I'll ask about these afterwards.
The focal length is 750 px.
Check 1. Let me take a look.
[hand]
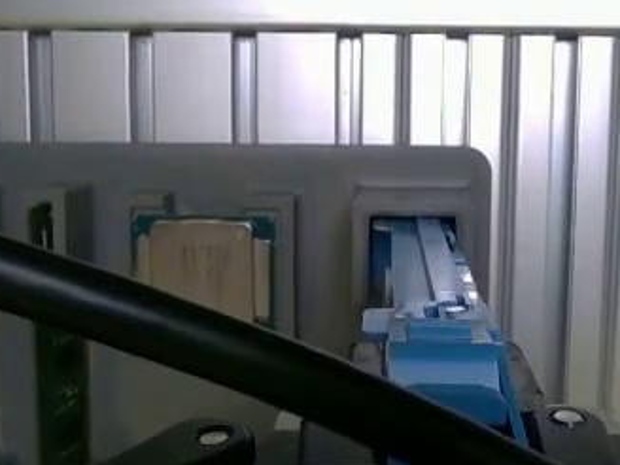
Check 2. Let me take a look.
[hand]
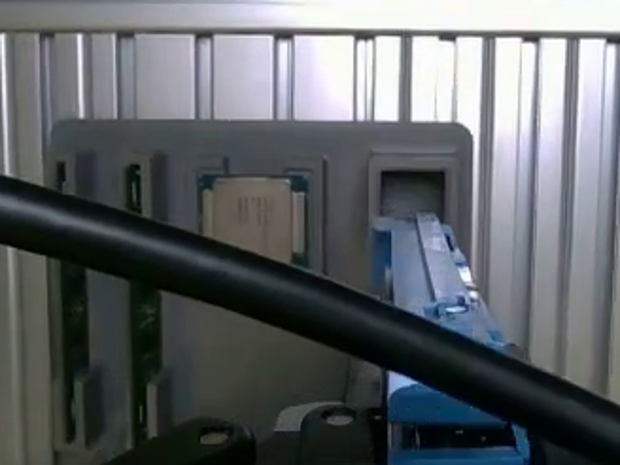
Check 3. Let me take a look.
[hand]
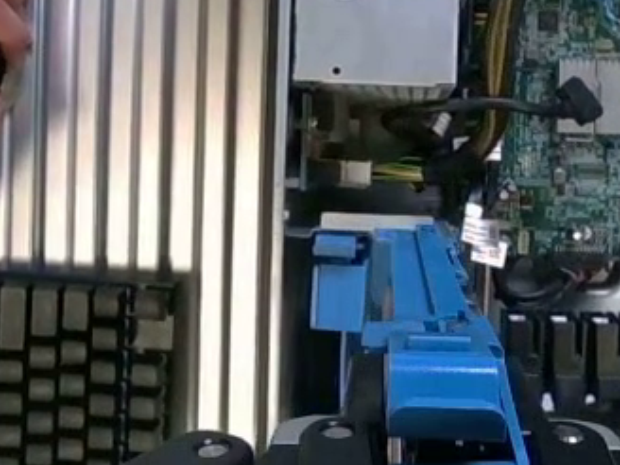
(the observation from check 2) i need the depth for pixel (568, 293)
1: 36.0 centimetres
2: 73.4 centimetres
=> 1
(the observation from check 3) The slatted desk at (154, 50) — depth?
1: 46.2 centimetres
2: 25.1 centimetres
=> 1
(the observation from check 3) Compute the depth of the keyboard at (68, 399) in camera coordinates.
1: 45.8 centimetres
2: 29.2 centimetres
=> 1
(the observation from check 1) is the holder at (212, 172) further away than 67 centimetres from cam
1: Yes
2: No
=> 2
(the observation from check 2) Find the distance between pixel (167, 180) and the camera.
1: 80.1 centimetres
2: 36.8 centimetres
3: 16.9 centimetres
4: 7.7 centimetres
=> 2
